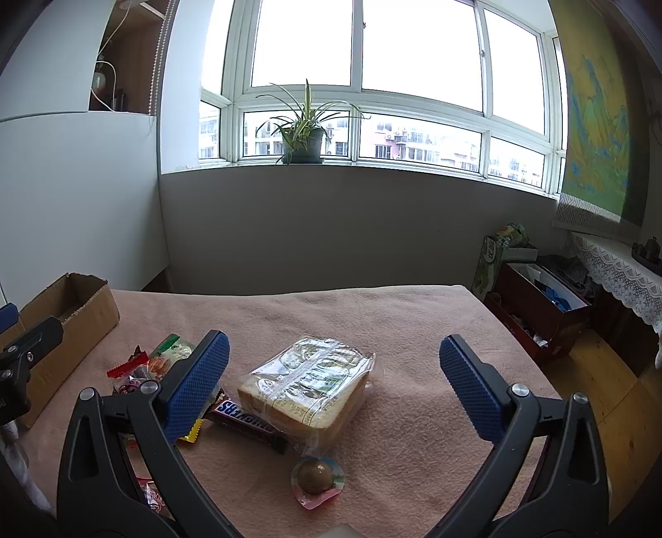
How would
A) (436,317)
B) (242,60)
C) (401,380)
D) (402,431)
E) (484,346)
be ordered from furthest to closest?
1. (242,60)
2. (436,317)
3. (484,346)
4. (401,380)
5. (402,431)

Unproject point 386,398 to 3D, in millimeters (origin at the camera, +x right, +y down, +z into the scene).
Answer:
(51, 130, 212)

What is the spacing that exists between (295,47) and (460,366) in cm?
168.3

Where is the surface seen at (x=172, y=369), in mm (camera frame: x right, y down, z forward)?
(-57, 39, 72)

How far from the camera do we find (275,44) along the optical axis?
1090 mm

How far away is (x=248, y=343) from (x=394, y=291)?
0.236m

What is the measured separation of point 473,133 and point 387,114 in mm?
607

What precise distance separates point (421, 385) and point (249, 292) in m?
0.703

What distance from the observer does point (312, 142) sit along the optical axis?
0.730 metres

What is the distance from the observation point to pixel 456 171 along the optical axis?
4.539 feet

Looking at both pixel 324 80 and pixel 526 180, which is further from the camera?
pixel 526 180

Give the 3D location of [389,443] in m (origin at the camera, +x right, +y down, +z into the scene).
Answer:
(0.048, 0.154, 0.170)

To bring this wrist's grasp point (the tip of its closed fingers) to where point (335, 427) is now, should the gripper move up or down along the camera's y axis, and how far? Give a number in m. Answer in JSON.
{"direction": "down", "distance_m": 0.087}

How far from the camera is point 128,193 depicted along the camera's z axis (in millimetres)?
528

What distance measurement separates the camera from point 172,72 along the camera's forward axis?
0.562 meters

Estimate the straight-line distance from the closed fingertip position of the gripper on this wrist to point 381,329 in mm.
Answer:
202

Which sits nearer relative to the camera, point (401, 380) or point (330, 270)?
point (401, 380)

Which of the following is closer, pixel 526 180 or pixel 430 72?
pixel 430 72

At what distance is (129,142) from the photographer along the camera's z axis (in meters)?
0.485

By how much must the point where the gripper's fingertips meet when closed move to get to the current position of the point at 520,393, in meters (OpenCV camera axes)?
(0.059, 0.006, -0.072)

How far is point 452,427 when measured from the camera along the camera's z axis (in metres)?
0.176

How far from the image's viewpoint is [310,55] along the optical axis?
1139mm

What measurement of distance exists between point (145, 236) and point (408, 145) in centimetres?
144.1

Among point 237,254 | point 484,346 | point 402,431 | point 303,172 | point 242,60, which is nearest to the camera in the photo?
point 402,431

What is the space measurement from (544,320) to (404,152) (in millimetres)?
1246

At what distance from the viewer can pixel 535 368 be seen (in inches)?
9.39

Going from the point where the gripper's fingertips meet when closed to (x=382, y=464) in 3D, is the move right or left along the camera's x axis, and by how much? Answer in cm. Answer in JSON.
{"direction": "right", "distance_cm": 3.9}
